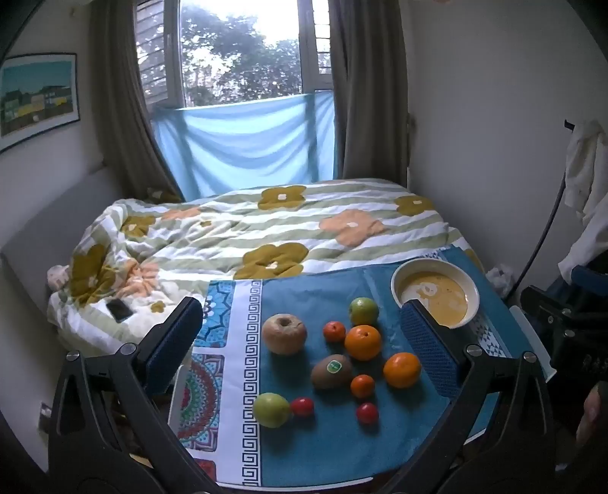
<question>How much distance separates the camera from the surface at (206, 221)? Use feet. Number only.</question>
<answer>4</answer>
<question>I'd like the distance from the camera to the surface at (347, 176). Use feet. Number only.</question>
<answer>5</answer>
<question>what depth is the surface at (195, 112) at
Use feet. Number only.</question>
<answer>4</answer>
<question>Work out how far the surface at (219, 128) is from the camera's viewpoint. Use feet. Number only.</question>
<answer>5</answer>
